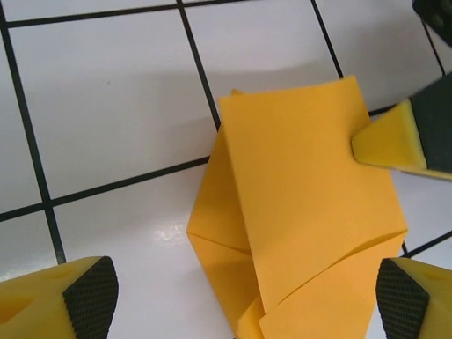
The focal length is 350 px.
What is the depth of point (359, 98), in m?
0.199
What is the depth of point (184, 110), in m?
0.208
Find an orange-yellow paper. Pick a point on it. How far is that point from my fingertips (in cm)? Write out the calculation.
Where the fingertips would meet: at (247, 273), depth ≈ 9.4 cm
Orange-yellow paper: at (295, 224), depth ≈ 16.9 cm
Forward = object depth − fingertip depth = 16.9 − 9.4 = 7.5 cm
Right of the fingertips ≈ 2.4 cm
Down from the fingertips ≈ 0.4 cm
Distance = √(forward² + right² + down²) = √(7.5² + 2.4² + 0.4²) = 7.9 cm
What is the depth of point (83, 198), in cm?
18.0
